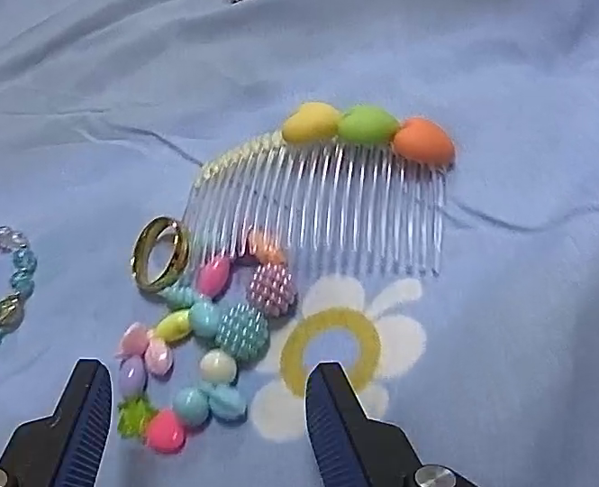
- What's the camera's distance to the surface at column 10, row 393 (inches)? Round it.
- I'd estimate 6 inches.
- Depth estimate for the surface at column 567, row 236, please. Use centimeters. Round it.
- Looks like 12 centimeters.
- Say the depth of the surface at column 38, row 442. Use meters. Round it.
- 0.08 meters or so.
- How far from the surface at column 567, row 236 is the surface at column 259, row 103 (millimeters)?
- Roughly 119 millimeters in a straight line.
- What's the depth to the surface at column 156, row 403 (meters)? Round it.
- Looks like 0.14 meters.
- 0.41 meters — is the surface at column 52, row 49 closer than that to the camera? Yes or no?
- Yes.
